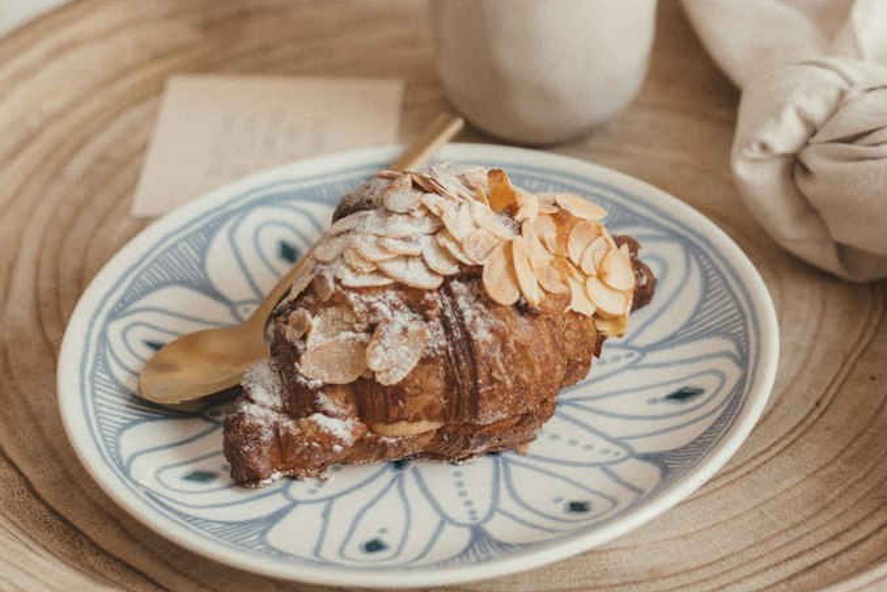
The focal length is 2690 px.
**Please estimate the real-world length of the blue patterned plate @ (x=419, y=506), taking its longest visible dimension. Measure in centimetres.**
20.1

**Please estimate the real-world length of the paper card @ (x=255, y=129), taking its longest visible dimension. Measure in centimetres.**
9.1

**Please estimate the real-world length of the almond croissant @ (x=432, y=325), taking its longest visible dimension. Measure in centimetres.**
12.4

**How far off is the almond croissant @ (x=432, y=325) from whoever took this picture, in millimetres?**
734

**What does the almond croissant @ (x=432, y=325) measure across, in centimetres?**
8.1

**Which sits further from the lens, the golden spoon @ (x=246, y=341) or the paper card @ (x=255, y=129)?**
paper card

